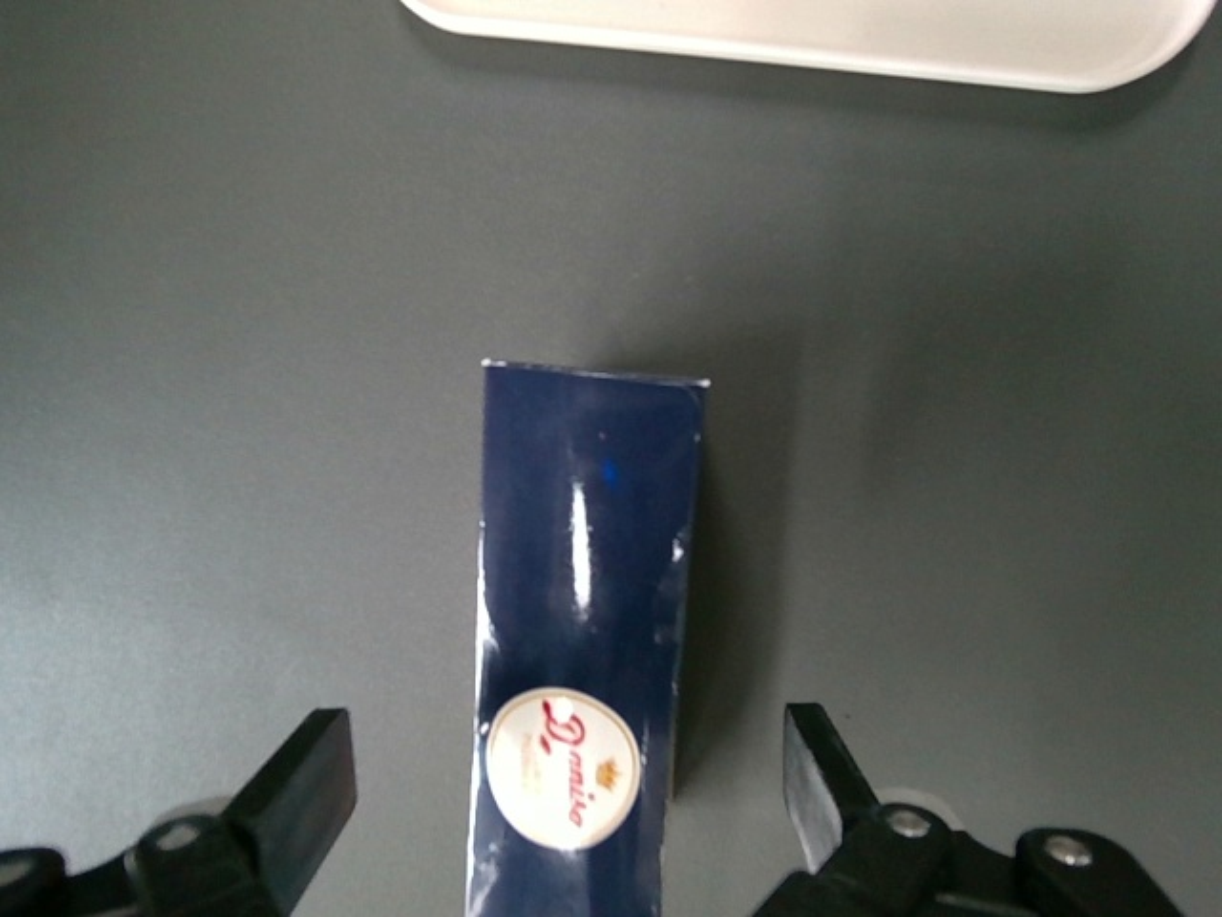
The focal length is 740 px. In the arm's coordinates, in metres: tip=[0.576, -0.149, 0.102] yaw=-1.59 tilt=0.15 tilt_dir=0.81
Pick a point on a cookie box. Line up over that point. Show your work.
Cookie box: pixel (583, 667)
Where the gripper would land: (561, 705)
Offset right in the picture ≈ 0.011 m
Offset up in the picture ≈ 0.020 m
Picture right, in the arm's axes = (cos(yaw), sin(yaw)) = (cos(-1.59), sin(-1.59)) = (-0.019, -1.000)
Picture up, in the arm's axes = (-sin(yaw), cos(yaw)) = (1.000, -0.019)
Move = offset right × picture right + offset up × picture up = 0.011 × (-0.019, -1.000) + 0.020 × (1.000, -0.019) = (0.020, -0.011) m
New position = tip + move = (0.576, -0.149) + (0.020, -0.011) = (0.596, -0.160) m
Length of the move = √(0.020² + (-0.011)²) = 0.023 m
Lined up to begin with (within 0.02 m)? 0.023 ≥ 0.02, so no
